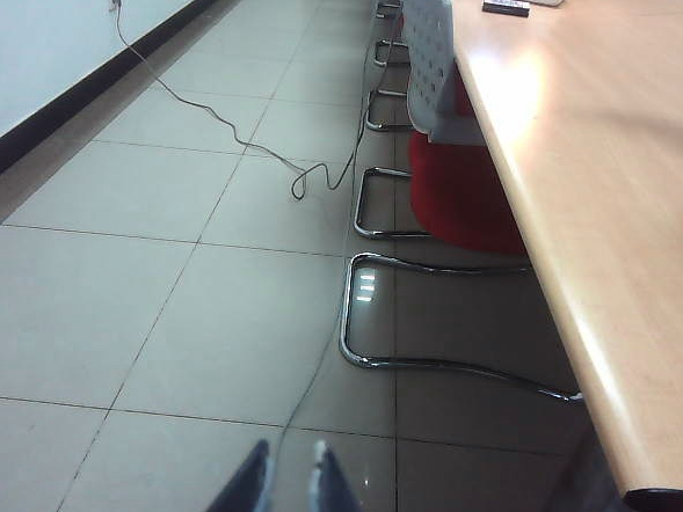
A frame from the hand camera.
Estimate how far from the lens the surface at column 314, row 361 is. approx. 1263mm
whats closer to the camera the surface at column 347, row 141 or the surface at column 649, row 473 the surface at column 649, row 473
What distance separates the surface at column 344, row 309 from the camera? approx. 1392mm
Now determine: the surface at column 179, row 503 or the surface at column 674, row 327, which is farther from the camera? the surface at column 179, row 503
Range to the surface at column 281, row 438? approx. 1102mm
